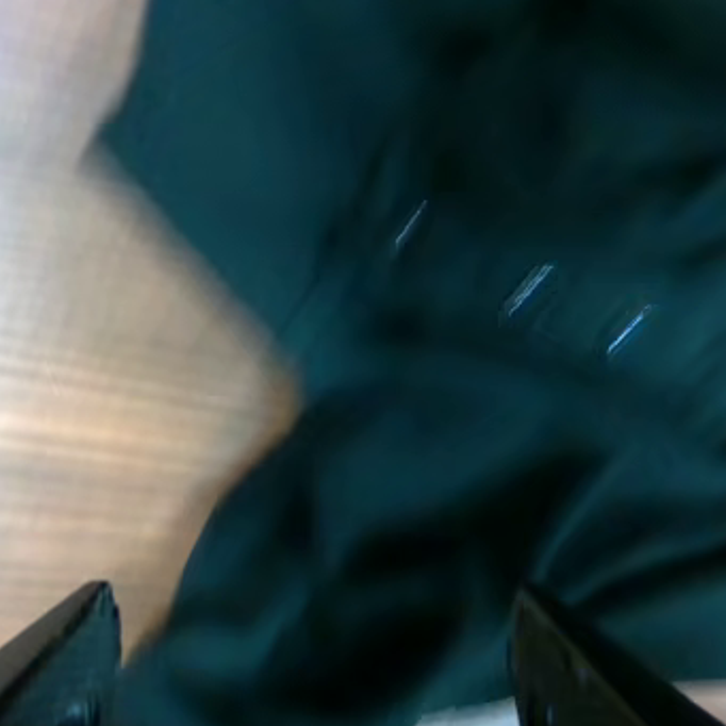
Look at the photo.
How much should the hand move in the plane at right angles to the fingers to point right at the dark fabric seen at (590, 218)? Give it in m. Approximately 0.08 metres to the right and 0.03 metres up.
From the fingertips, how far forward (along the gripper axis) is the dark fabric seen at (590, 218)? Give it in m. Estimated 0.12 metres.
